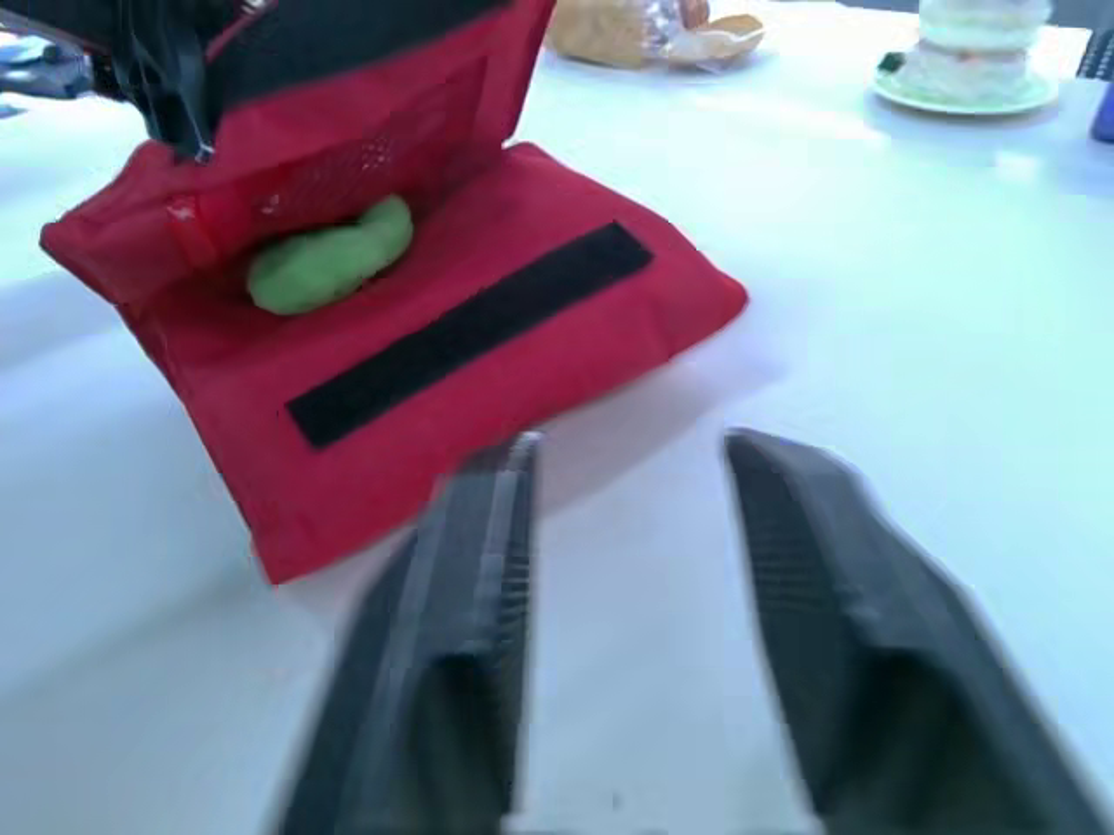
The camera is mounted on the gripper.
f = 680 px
What's the camera depth reading for the black strip at pixel 594,261?
a) 46 centimeters
b) 23 centimeters
-> b
how long is the thing, the black strip at pixel 594,261
a) 13 centimeters
b) 18 centimeters
-> a
